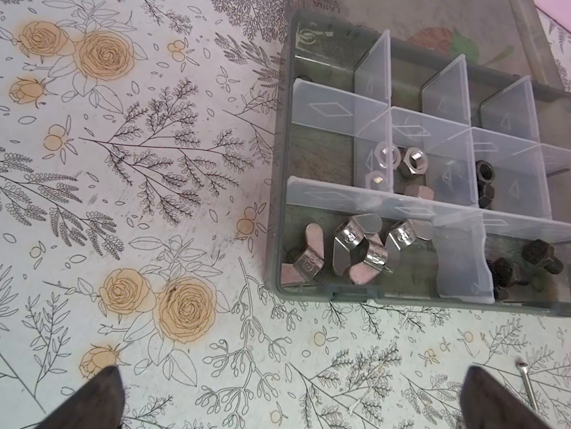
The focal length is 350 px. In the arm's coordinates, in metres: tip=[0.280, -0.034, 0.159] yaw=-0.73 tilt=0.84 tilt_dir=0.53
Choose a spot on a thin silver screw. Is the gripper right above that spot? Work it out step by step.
Thin silver screw: pixel (528, 384)
Where the gripper would land: (224, 336)
Gap right in the image ≈ 0.255 m
Gap up in the image ≈ -0.043 m
Image right, in the arm's axes = (cos(yaw), sin(yaw)) = (cos(-0.73), sin(-0.73)) = (0.745, -0.667)
Image up, in the arm's axes = (-sin(yaw), cos(yaw)) = (0.667, 0.745)
Move = gap right * image right + gap up * image up = 0.255 * (0.745, -0.667) + (-0.043) * (0.667, 0.745) = (0.161, -0.202) m
Target = tip + move = (0.280, -0.034) + (0.161, -0.202) = (0.441, -0.236) m
Distance to move = sqrt(0.161^2 + (-0.202)^2) = 0.258 m
Lined up (within 0.02 m)? 0.258 >= 0.02, so no
